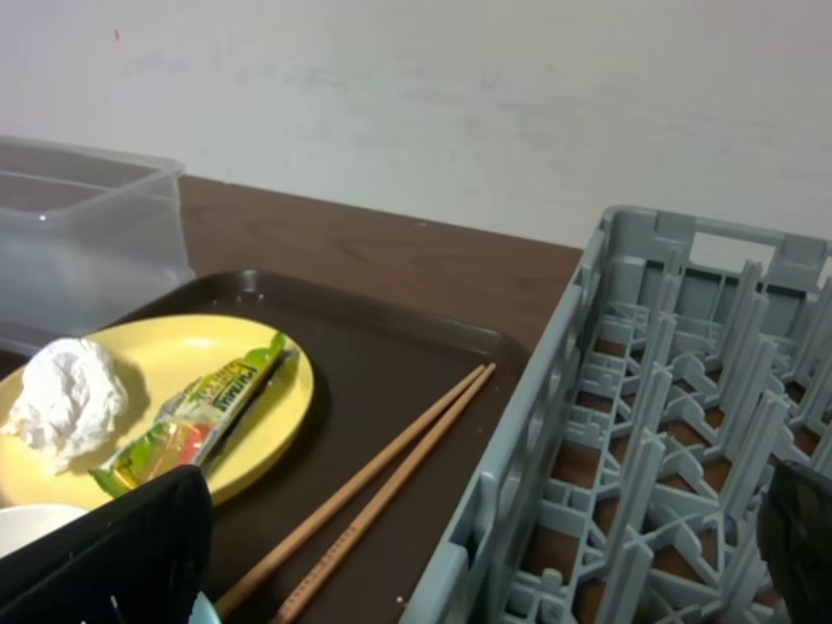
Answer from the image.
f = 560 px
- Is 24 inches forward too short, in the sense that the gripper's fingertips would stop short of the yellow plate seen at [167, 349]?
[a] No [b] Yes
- a
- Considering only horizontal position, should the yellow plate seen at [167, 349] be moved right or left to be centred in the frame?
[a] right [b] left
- a
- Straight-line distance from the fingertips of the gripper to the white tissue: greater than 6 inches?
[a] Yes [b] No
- a
